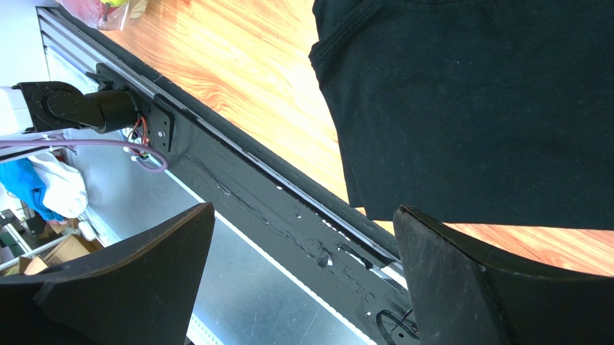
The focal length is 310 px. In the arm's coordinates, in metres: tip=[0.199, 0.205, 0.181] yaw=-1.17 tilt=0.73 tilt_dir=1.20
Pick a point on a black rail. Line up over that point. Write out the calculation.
Black rail: pixel (273, 194)
Spot straight below the gripper: (400, 132)
Offset right in the image: about -0.160 m
Offset up in the image: about -0.111 m
Image right, in the arm's axes = (cos(yaw), sin(yaw)) = (cos(-1.17), sin(-1.17)) = (0.390, -0.921)
Image up, in the arm's axes = (-sin(yaw), cos(yaw)) = (0.921, 0.390)
Move = offset right * image right + offset up * image up = -0.160 * (0.390, -0.921) + (-0.111) * (0.921, 0.390) = (-0.165, 0.104) m
Goal = tip + move = (0.199, 0.205) + (-0.165, 0.104) = (0.034, 0.309) m
Distance to move = sqrt((-0.165)^2 + 0.104^2) = 0.195 m
Already lined up (within 0.02 m)? 0.195 >= 0.02, so no
